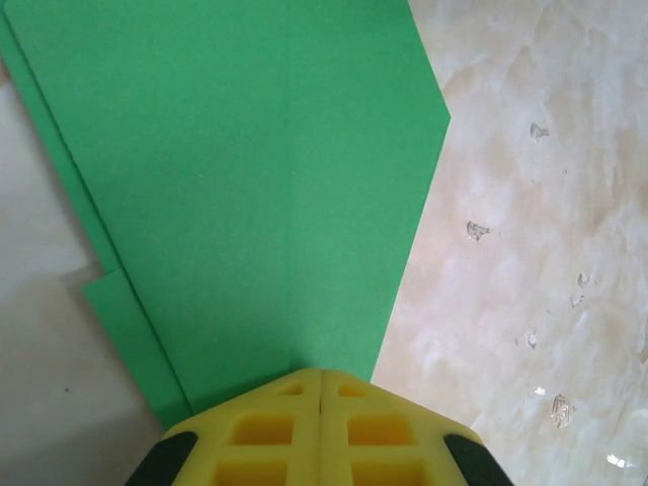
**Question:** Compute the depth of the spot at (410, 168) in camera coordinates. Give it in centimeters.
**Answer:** 11.3 cm, roughly.

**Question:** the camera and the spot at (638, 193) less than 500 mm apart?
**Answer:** yes

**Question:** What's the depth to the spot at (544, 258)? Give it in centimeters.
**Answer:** That's 15.6 cm.

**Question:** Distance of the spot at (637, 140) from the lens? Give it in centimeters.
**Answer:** Roughly 20.5 cm from the viewpoint.

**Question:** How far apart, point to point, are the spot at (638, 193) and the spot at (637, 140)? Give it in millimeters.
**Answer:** Straight line: 28 mm.

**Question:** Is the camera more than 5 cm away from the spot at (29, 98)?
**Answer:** yes

